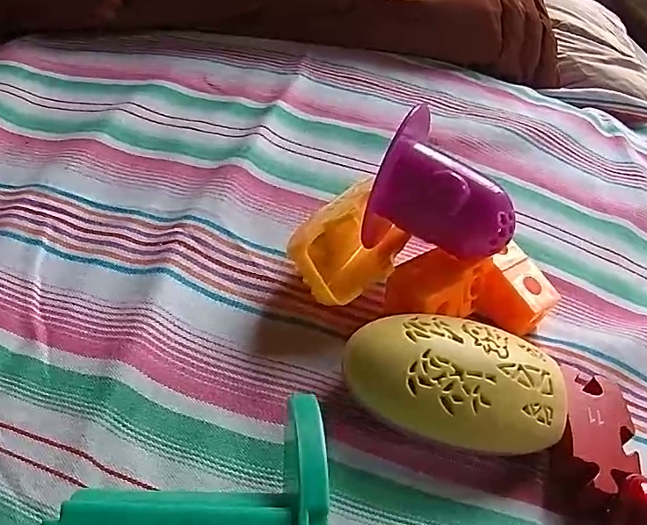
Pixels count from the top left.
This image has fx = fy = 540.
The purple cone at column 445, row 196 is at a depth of 17.4 centimeters.
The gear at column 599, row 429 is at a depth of 16.0 centimeters.
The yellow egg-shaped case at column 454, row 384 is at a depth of 14.7 centimeters.
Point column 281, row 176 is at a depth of 24.1 centimeters.
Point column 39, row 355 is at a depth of 15.3 centimeters.
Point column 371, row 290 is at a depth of 20.0 centimeters.
